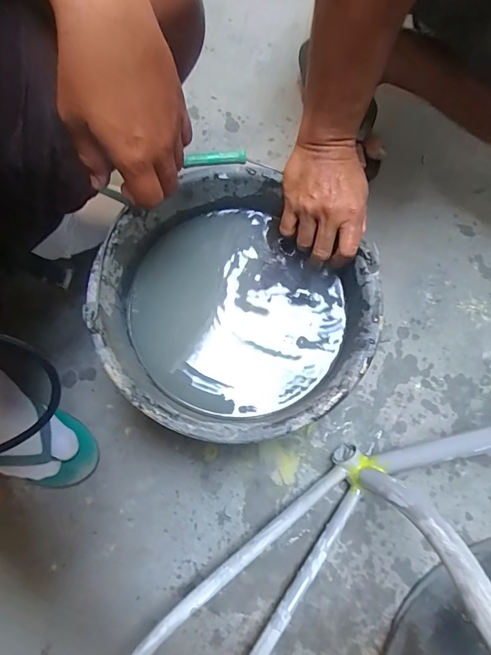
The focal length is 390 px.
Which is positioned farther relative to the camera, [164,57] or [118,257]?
[118,257]

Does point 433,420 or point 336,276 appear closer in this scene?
point 336,276

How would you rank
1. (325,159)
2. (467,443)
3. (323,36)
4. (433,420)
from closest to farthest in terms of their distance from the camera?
(323,36)
(325,159)
(467,443)
(433,420)

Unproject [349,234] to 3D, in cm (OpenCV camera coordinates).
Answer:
(11.2, -10.0, 41.7)

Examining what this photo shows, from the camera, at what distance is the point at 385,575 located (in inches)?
21.15

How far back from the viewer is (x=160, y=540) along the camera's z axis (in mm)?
548

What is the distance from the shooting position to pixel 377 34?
312mm

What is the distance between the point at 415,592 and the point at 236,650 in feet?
0.833

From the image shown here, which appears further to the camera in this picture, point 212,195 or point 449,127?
point 449,127

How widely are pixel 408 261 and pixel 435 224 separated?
8.4 cm

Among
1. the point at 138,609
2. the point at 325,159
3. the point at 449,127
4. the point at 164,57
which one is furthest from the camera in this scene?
the point at 449,127

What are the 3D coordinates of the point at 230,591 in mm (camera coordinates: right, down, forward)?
(-21, 362, 532)

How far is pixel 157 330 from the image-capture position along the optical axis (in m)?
0.594

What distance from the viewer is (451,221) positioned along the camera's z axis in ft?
2.170

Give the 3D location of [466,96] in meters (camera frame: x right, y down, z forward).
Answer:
(0.284, -0.297, 0.497)

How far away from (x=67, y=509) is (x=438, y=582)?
1.719 feet

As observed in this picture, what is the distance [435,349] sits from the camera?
614mm

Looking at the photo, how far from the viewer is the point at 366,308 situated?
0.425m

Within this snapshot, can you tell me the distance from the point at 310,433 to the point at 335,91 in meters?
0.444

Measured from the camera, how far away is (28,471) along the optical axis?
54.0 centimetres

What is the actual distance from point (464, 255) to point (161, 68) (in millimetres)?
577

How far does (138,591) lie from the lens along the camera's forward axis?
0.532 meters

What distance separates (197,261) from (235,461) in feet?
0.984
